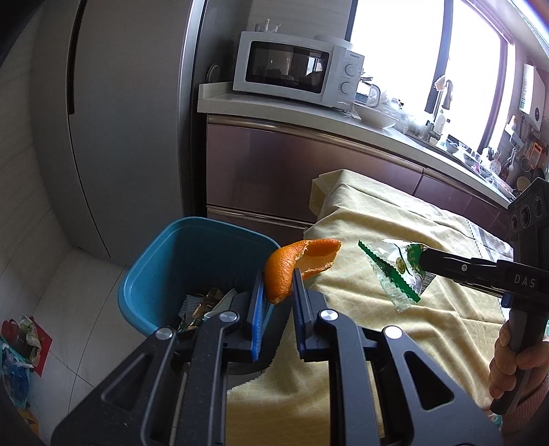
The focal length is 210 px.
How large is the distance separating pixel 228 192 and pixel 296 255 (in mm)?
599

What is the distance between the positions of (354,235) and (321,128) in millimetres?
389

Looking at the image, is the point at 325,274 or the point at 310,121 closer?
the point at 325,274

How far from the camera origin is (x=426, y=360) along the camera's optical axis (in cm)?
4.6

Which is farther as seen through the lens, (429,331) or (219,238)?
(219,238)

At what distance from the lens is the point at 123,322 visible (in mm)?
677

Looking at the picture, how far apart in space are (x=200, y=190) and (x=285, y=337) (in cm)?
66.4

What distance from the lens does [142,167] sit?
0.53m

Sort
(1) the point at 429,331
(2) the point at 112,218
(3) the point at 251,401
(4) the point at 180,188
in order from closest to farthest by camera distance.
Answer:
(3) the point at 251,401 < (1) the point at 429,331 < (4) the point at 180,188 < (2) the point at 112,218

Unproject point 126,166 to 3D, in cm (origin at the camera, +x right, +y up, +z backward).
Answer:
(-48.0, 17.6, -53.2)

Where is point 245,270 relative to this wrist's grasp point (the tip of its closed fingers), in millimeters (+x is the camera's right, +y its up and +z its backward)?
(-51, -45, -212)

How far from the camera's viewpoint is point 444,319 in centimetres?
17.1

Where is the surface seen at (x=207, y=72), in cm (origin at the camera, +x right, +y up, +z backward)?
(-21.6, 47.0, -51.4)

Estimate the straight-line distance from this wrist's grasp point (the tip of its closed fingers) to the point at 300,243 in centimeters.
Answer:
2.8

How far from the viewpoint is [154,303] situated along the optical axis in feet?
0.89

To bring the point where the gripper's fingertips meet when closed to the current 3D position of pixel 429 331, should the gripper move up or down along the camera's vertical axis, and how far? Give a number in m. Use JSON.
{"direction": "down", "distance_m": 0.083}

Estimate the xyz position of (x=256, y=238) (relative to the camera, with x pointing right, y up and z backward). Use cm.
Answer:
(-3.0, -2.4, -31.2)

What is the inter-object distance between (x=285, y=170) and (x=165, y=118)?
0.38 metres

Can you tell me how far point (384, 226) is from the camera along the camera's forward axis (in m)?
0.29

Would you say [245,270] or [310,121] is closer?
[245,270]

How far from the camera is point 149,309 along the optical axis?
10.00 inches

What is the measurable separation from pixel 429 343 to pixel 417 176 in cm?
61.8

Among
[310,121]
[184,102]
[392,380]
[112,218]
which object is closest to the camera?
[392,380]

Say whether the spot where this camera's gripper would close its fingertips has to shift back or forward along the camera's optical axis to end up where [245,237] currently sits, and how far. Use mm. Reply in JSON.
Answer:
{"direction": "forward", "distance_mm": 186}

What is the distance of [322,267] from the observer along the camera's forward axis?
0.14 m

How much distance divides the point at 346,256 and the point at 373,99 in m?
1.00

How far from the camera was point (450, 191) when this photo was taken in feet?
1.99
